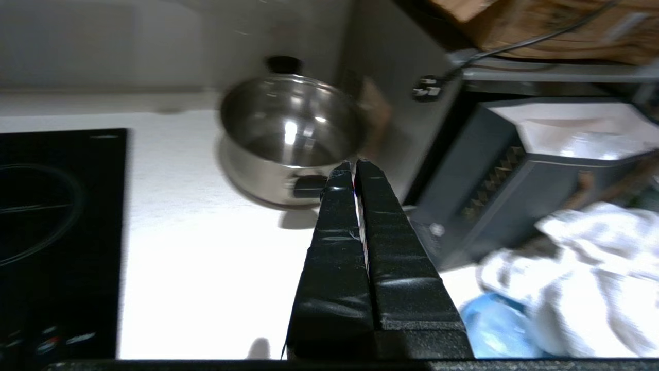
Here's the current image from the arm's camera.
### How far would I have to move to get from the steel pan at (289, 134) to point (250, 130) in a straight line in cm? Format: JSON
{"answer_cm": 6.5}

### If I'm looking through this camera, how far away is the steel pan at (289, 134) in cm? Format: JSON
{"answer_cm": 57.3}

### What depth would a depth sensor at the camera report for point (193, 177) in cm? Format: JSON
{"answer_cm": 51.1}

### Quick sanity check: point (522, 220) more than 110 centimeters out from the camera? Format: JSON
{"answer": false}

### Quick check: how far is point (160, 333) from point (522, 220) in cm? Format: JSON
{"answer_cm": 47.8}

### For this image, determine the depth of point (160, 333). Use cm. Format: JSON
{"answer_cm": 36.8}

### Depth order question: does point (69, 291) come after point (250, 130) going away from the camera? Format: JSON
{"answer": false}

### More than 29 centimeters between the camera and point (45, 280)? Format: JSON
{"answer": true}

